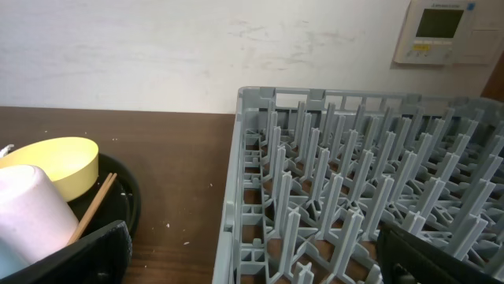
(1) In a 1x2 grid whose cells are indexed by decreasing x, which cell contains the yellow bowl located at (55, 161), column 0 or column 1?
(a) column 0 (b) column 1
Solution: b
(2) Viewed in portrait after a clockwise quarter-turn, does the chopstick located at (95, 206) lie toward the bottom or top?
(a) bottom (b) top
Solution: b
